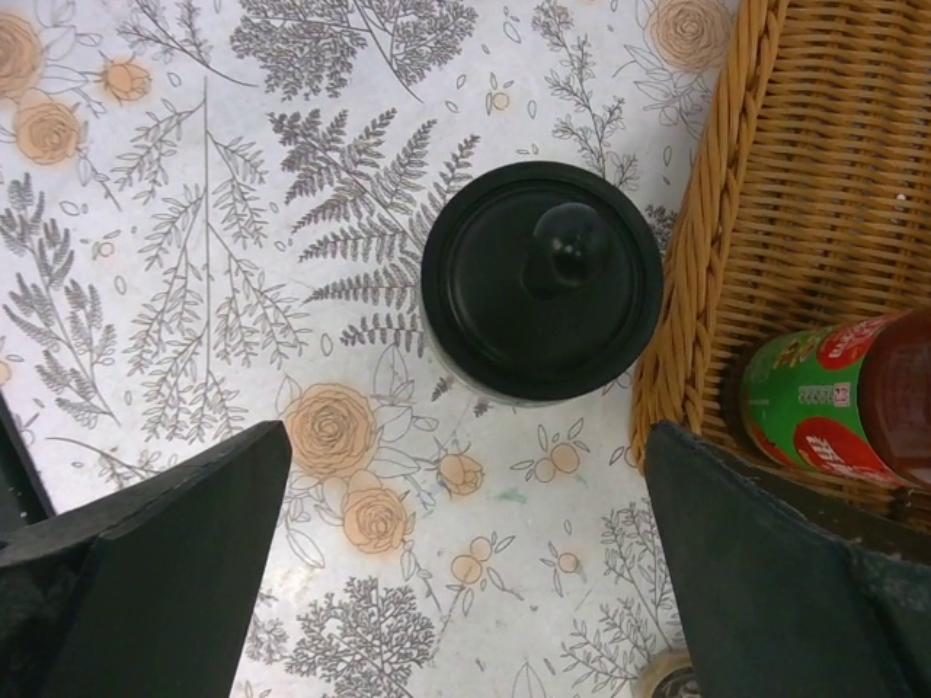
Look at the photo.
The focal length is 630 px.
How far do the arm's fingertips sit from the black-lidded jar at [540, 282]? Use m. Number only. 0.040
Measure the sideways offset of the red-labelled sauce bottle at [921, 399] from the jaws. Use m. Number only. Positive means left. -0.116
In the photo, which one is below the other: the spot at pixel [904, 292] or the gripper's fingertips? the gripper's fingertips
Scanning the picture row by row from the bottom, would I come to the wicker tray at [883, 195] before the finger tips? no
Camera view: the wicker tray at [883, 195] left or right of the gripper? right
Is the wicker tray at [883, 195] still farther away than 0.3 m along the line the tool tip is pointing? no
